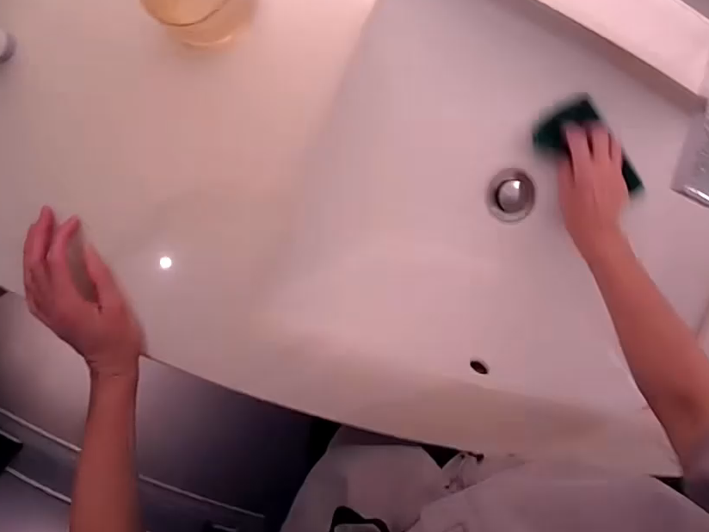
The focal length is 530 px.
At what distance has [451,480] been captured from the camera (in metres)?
0.46

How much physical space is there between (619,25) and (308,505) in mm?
547

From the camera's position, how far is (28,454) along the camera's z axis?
143.5 centimetres

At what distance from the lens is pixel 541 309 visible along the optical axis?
59.6 cm

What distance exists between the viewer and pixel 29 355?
1344mm

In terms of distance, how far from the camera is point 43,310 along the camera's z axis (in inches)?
15.87

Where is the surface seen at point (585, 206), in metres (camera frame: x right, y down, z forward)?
(0.240, -0.058, 0.513)

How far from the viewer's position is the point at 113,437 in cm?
38.8

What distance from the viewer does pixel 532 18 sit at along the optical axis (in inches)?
19.29

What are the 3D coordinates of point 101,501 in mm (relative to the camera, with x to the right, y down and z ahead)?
(-205, 194, 360)

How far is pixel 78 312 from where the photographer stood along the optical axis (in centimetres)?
39.7

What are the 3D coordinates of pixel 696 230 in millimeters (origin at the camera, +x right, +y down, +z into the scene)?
(390, -29, 515)

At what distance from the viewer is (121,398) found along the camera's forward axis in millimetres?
410
